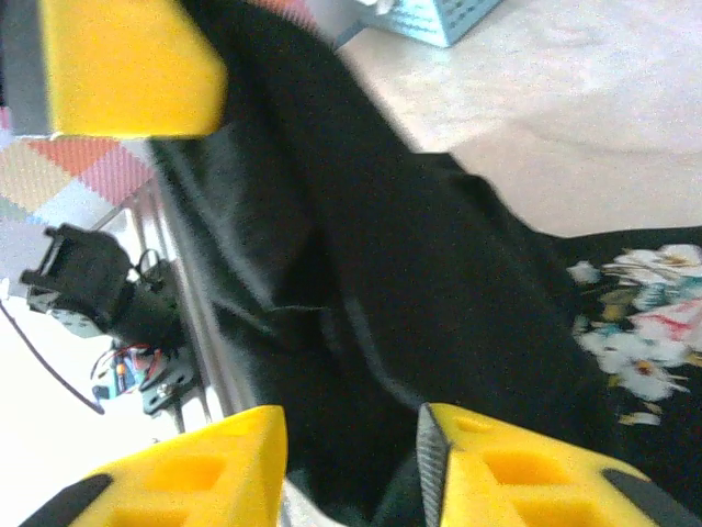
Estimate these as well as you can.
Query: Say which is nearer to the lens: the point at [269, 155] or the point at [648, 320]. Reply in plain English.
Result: That would be the point at [269, 155].
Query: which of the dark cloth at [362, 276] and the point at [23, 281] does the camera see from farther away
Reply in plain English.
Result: The point at [23, 281] is deeper.
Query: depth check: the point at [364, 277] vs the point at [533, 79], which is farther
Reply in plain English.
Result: the point at [533, 79]
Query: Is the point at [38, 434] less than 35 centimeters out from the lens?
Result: no
